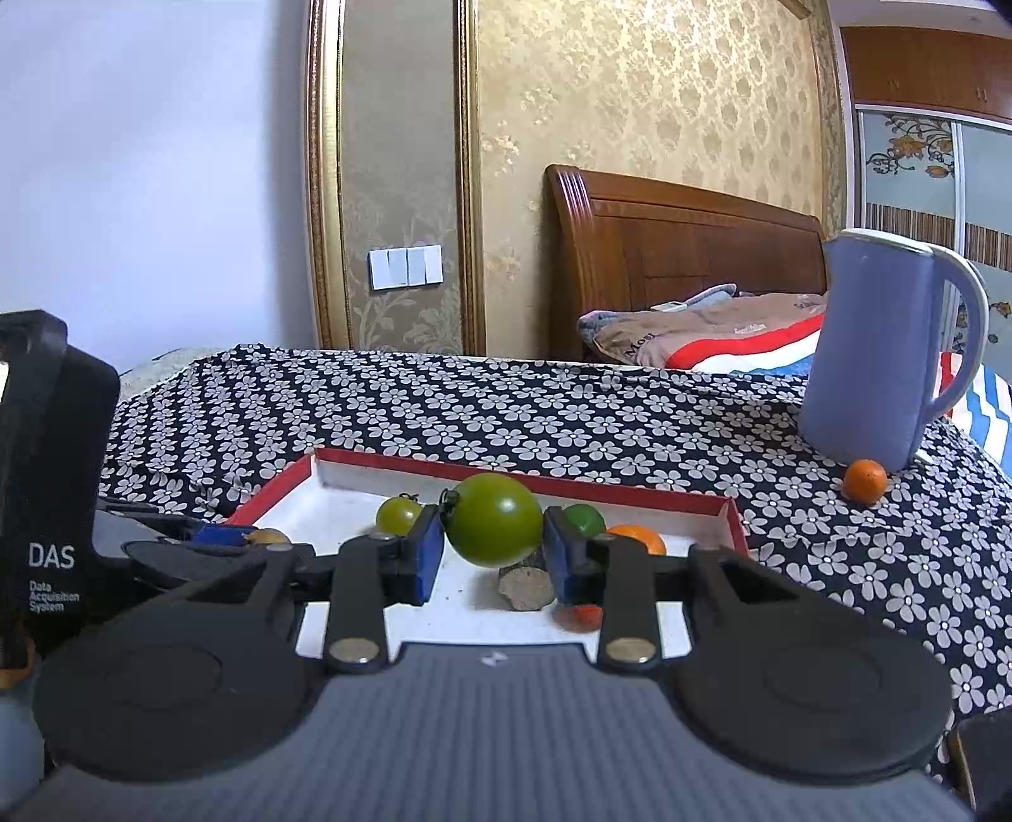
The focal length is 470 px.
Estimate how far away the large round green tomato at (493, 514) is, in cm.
14.3
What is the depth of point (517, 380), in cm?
58.6
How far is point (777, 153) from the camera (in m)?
1.70
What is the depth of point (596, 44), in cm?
112.8
